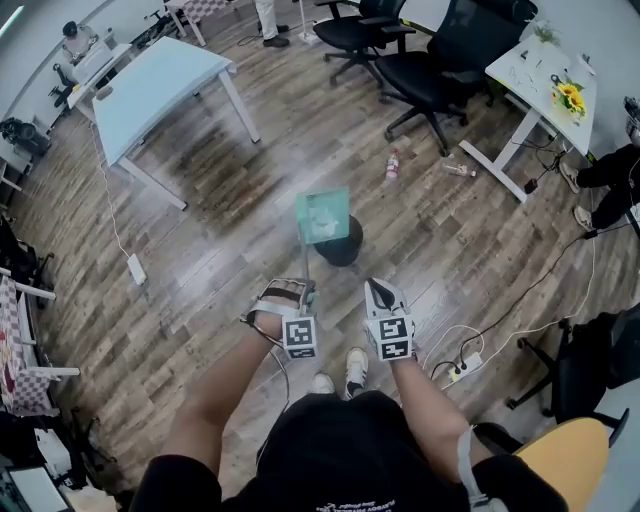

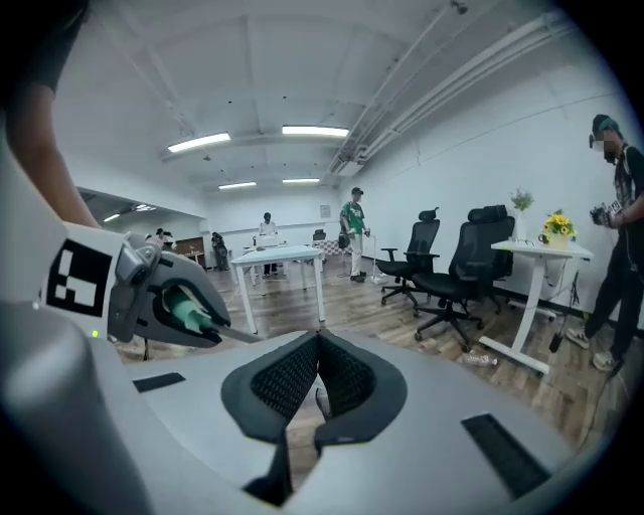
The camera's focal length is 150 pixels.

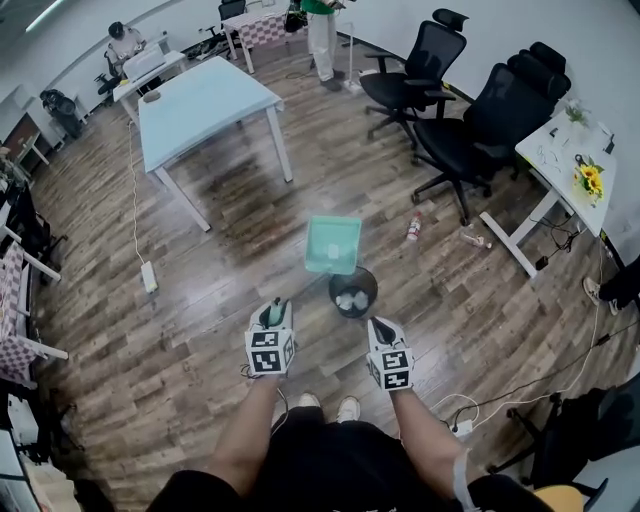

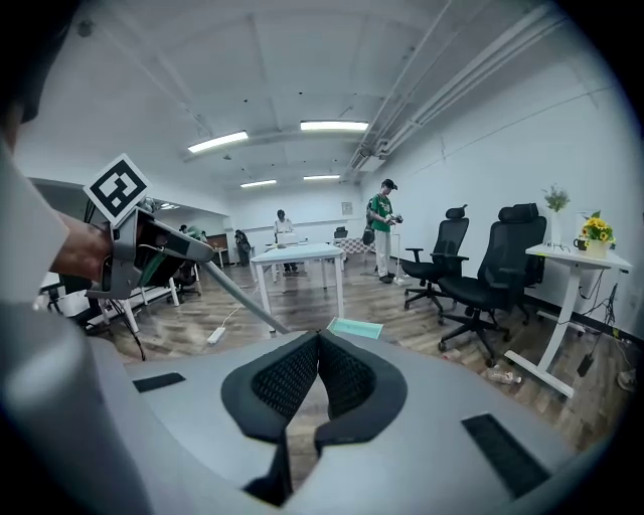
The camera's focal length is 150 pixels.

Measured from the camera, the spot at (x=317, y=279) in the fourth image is 10 feet away.
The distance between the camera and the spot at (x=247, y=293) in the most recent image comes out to 8 feet.
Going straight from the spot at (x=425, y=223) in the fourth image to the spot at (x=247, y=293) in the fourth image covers 12 feet.
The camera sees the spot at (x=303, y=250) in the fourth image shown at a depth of 5 feet.
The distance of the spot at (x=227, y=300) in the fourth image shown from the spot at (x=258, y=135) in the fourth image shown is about 12 feet.
